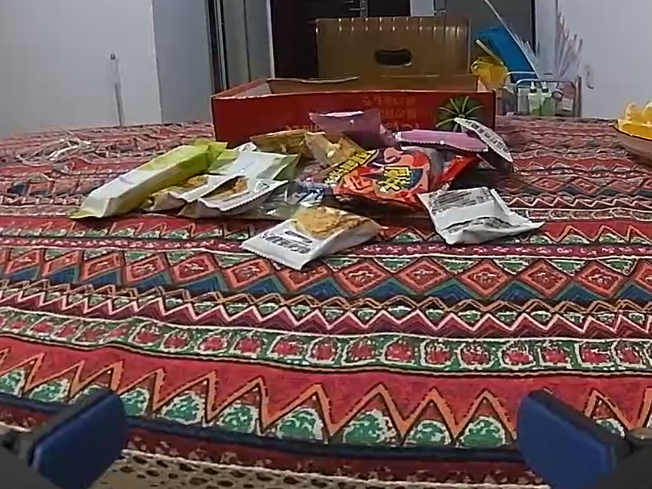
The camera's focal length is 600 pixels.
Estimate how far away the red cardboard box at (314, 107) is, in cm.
67.4
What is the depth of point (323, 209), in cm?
42.2
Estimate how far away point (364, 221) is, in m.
0.397
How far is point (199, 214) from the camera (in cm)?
46.5
